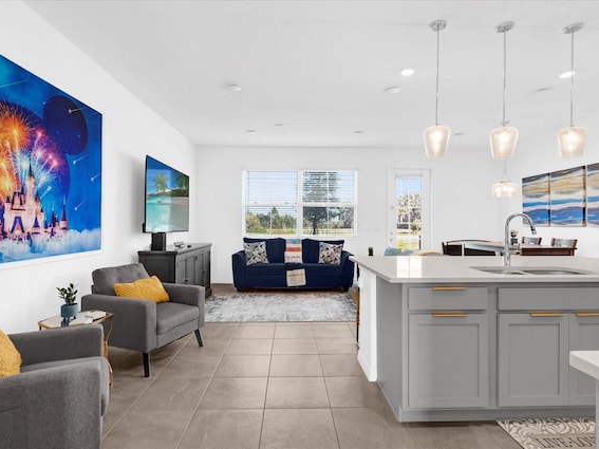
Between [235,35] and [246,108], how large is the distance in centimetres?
187

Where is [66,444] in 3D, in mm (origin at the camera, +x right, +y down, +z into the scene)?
(-959, 902, 1536)

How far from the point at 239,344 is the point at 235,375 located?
74 centimetres

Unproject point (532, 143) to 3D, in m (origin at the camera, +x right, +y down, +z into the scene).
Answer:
(4.01, -1.40, 6.42)

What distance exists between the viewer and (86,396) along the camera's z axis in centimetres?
161

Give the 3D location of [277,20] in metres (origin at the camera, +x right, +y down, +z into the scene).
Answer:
(-0.17, -1.52, 2.79)

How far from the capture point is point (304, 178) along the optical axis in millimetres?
7426

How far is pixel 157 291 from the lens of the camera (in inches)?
136

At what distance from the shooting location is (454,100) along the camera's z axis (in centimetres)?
458

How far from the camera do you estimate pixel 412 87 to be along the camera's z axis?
4123mm

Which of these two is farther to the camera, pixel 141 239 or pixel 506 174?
pixel 506 174

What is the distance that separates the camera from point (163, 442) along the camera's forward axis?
204cm

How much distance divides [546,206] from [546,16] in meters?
4.10

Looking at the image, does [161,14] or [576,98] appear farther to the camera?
[576,98]

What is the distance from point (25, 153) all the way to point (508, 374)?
11.1 ft

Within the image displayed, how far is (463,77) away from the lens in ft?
12.6

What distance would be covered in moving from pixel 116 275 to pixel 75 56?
6.27 feet

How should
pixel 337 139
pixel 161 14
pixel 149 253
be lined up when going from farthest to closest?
1. pixel 337 139
2. pixel 149 253
3. pixel 161 14

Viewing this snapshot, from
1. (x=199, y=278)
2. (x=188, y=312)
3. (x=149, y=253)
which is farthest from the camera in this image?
(x=199, y=278)

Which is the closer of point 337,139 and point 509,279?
point 509,279

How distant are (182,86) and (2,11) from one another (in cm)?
183

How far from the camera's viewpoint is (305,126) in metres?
5.78

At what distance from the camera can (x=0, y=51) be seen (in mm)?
2360
